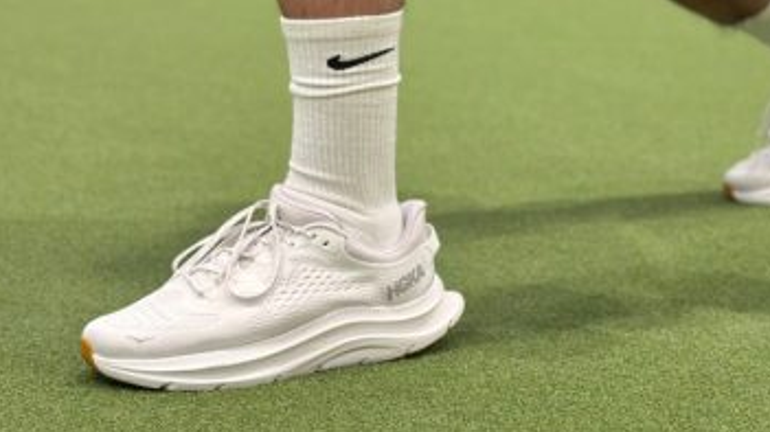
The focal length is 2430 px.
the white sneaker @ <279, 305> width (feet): 0.4
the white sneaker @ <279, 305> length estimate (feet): 0.9
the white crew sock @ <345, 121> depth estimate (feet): 5.9
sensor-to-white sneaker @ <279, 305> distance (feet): 5.9
